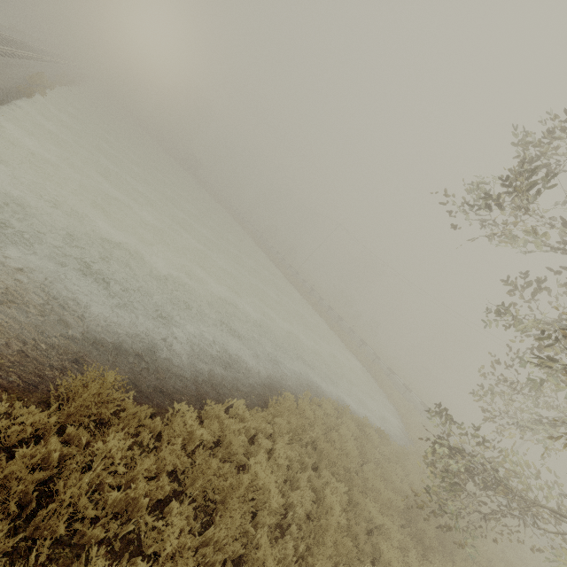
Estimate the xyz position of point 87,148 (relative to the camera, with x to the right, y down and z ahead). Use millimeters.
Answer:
(-13173, -9070, 19031)

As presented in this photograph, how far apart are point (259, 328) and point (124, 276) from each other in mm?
6673

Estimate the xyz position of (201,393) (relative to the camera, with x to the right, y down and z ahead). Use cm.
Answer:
(-194, 260, 670)

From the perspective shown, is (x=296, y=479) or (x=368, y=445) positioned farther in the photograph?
(x=368, y=445)

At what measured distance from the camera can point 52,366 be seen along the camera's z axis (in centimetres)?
462

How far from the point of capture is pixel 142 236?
42.1 ft

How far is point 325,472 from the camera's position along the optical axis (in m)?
6.87

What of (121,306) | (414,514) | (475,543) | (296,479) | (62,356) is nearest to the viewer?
(62,356)

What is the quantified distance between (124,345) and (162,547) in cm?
380

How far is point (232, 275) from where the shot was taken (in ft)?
62.1

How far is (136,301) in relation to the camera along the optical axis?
8.02 meters

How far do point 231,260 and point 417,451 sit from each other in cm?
1706

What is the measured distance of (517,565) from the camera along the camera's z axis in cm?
1097

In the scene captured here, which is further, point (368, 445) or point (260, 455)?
point (368, 445)

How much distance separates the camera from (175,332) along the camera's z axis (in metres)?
8.12

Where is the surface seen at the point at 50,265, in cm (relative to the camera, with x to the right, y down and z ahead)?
(-548, -43, 666)

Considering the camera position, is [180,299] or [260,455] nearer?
[260,455]

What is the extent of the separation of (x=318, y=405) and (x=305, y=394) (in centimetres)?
81

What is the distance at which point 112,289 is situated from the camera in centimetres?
766

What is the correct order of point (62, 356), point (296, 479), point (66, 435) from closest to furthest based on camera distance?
1. point (66, 435)
2. point (62, 356)
3. point (296, 479)

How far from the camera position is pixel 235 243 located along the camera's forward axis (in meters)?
30.8

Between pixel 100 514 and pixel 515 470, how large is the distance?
34.7ft
